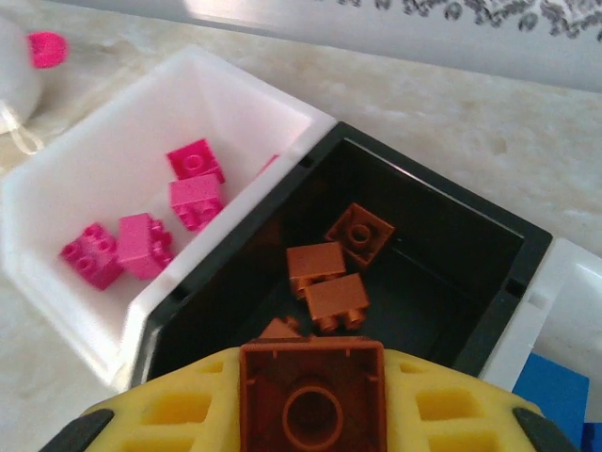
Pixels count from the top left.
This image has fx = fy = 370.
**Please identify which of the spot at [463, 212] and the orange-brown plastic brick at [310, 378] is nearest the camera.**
the orange-brown plastic brick at [310, 378]

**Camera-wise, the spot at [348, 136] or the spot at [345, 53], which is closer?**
the spot at [348, 136]

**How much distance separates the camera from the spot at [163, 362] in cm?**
roughly 16.8 cm

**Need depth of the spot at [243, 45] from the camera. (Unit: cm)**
roughly 36.4 cm

